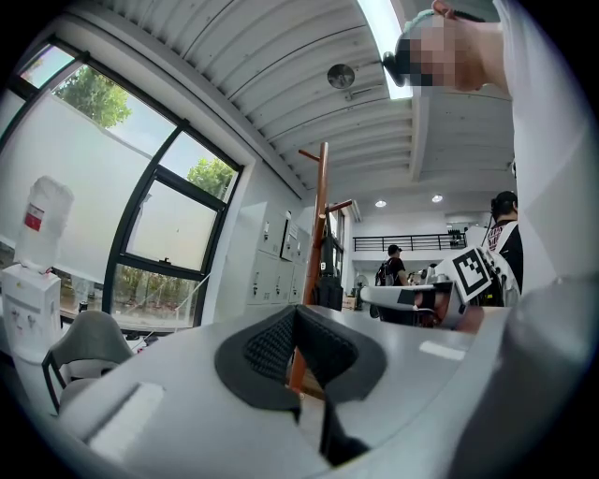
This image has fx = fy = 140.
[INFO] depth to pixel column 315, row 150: 1.82 meters
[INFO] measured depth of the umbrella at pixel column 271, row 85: not found
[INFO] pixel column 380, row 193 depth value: 2.08 meters
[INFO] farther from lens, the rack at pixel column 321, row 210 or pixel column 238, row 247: pixel column 238, row 247
